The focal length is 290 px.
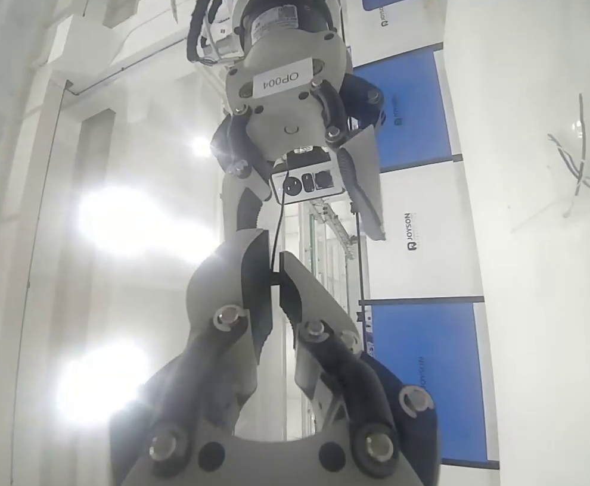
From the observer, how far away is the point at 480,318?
2.686 m

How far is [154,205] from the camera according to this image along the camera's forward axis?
4.782 meters

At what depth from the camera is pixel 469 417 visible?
2519 mm

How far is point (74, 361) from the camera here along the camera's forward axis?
410.0 centimetres

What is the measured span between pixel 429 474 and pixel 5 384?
5.478m

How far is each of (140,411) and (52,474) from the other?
5520mm

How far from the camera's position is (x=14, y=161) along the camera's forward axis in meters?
4.196

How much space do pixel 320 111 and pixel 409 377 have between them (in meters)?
3.110

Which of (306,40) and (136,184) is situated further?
(136,184)

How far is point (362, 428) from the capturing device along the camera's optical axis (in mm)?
62

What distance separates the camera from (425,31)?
11.325 ft

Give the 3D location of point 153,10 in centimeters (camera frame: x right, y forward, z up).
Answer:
(-231.5, 452.6, 382.9)

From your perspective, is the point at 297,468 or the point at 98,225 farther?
the point at 98,225

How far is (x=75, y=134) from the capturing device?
4.970 metres

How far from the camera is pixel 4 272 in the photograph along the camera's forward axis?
146.93 inches

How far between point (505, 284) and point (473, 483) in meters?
3.166

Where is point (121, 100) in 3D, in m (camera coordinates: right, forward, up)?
(-3.164, 5.032, 2.602)

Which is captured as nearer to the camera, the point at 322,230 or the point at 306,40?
the point at 306,40

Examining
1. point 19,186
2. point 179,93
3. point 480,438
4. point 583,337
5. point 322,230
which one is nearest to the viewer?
point 583,337

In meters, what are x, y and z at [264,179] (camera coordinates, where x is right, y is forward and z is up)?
(-0.017, 0.166, 0.036)

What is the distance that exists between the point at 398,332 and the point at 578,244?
9.391 feet

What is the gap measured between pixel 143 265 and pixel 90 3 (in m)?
4.666

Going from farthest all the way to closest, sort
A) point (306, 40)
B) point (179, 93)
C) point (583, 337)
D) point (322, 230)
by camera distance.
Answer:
point (322, 230)
point (179, 93)
point (583, 337)
point (306, 40)
